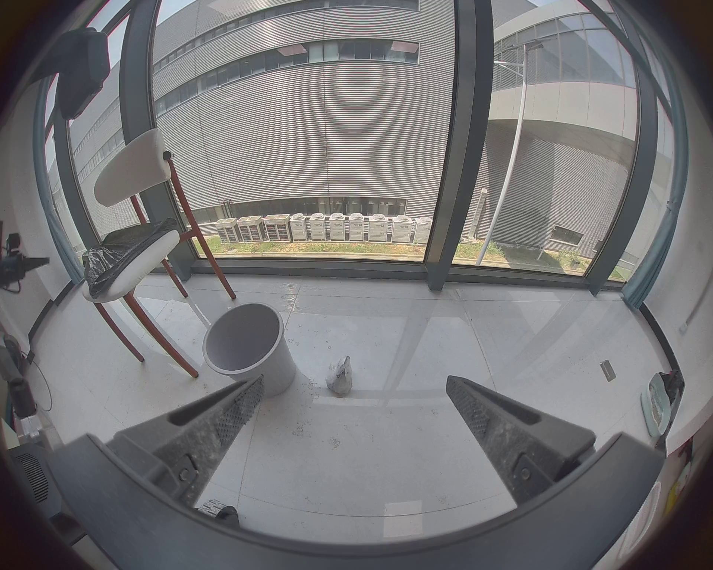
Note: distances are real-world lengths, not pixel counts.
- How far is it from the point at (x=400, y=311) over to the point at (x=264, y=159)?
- 89.3 cm.
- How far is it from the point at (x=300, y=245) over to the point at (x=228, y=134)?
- 64.1 cm.
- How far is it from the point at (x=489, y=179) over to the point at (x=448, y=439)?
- 100.8 cm.
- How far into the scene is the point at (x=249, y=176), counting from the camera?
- 74.7 cm.
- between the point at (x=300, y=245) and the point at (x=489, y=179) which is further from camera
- The point at (x=300, y=245).
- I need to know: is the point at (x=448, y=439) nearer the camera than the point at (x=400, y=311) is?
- Yes.
